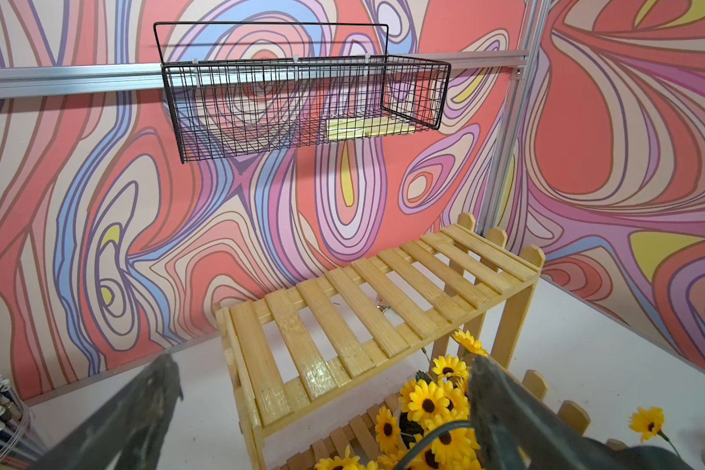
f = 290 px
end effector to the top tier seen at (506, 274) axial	16.0 cm
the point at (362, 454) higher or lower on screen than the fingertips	Lower
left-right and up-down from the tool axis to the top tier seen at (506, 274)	Right: 18.0 cm; down: 9.3 cm
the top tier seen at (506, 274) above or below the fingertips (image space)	Above
